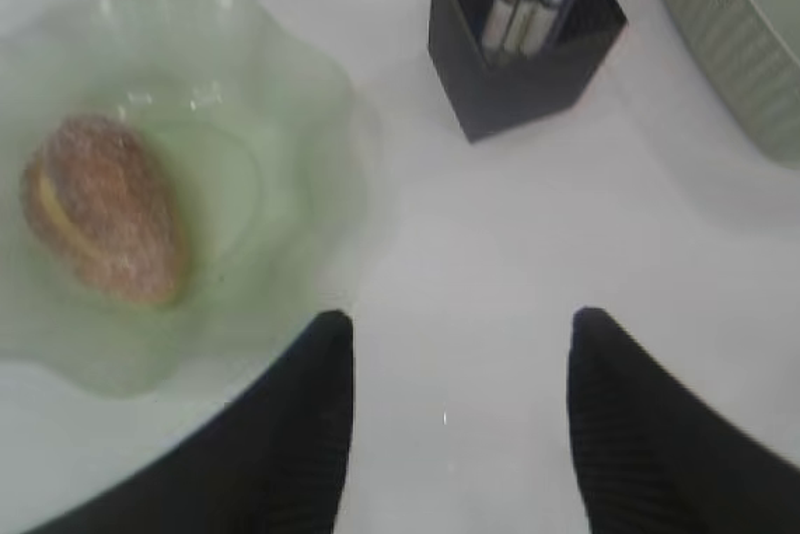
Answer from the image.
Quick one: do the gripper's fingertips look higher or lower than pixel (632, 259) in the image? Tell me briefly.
The gripper's fingertips are lower in the image.

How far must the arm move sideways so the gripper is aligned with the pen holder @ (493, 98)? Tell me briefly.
Looks like 1.9 centimeters right.

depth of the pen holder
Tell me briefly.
Around 35.2 centimeters.

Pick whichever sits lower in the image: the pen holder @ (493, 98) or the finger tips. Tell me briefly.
The finger tips are lower in the image.

